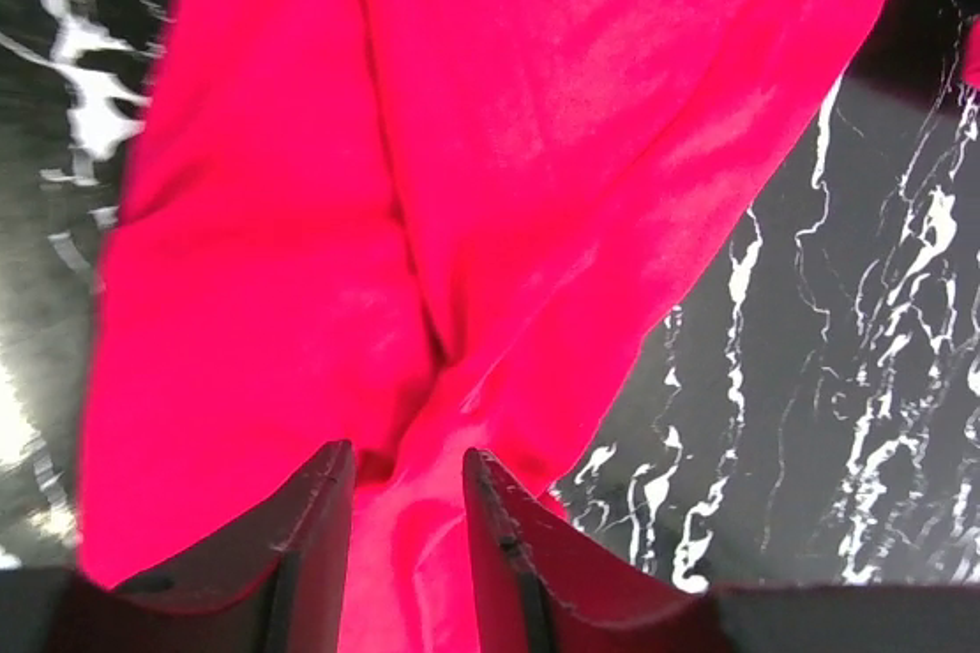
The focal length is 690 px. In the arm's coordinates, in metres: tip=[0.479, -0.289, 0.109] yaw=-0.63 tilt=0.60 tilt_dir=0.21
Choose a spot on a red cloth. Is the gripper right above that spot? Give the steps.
Red cloth: pixel (440, 166)
Spot straight below the gripper: (304, 328)
Gap right in the picture ≈ 0.044 m
Gap up in the picture ≈ 0.047 m
Picture right, in the arm's axes = (cos(yaw), sin(yaw)) = (cos(-0.63), sin(-0.63)) = (0.808, -0.589)
Picture up, in the arm's axes = (-sin(yaw), cos(yaw)) = (0.589, 0.808)
Move = gap right × picture right + gap up × picture up = 0.044 × (0.808, -0.589) + 0.047 × (0.589, 0.808) = (0.063, 0.012) m
New position = tip + move = (0.479, -0.289) + (0.063, 0.012) = (0.542, -0.277) m
Length of the move = √(0.063² + 0.012²) = 0.064 m
Lined up (within 0.02 m)? 0.064 ≥ 0.02, so no
